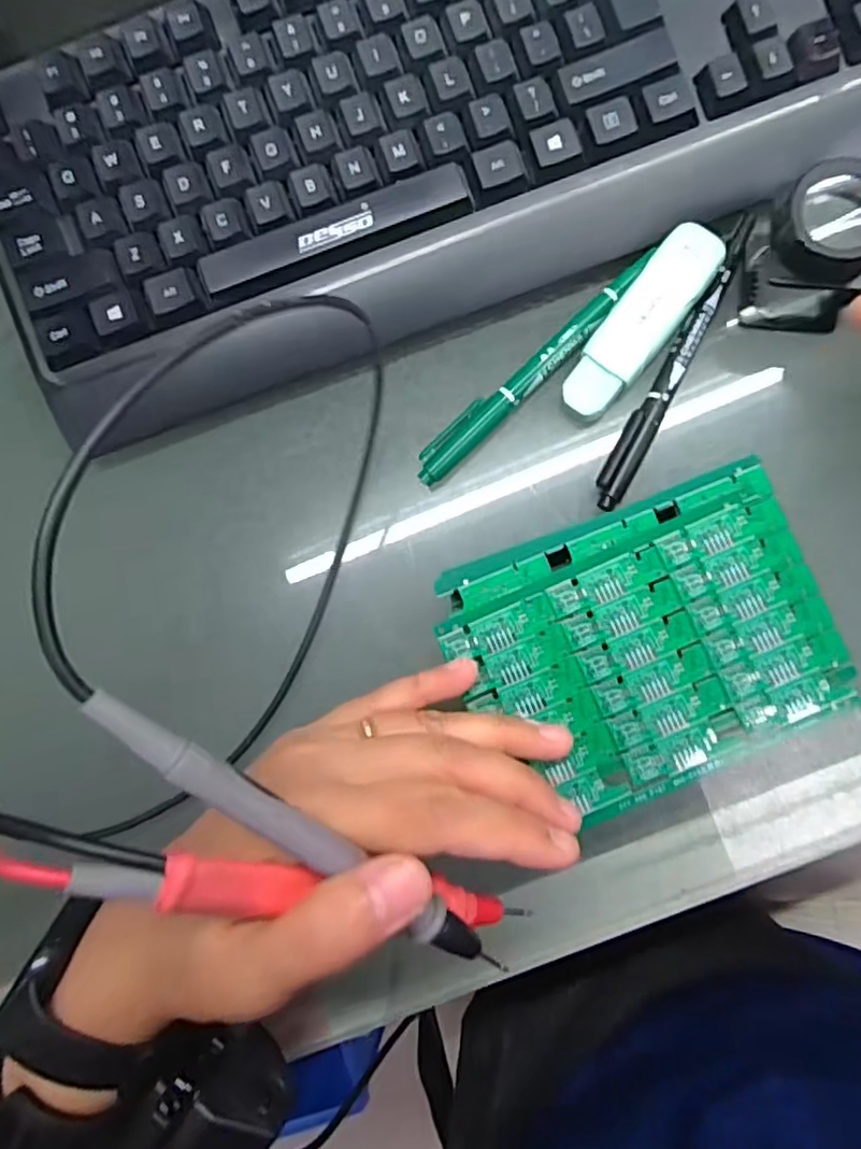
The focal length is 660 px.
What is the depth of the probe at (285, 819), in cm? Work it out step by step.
Opposite edges: (82, 708), (498, 962)
True span across the line of sight ≈ 12.6 cm
Span in the image = √((498 - 82)² + (962 - 708)²) = 487 px
Depth = focal length · true span / span in the image = 660 · 12.6 / 487 = 17.1 cm
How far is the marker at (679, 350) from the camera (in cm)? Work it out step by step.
Opposite edges: (748, 212), (599, 509)
True span across the line of sight ≈ 13.9 cm
Span in the image = √((748 - 599)² + (509 - 212)²) = 332 px
Depth = focal length · true span / span in the image = 660 · 13.9 / 332 = 27.6 cm
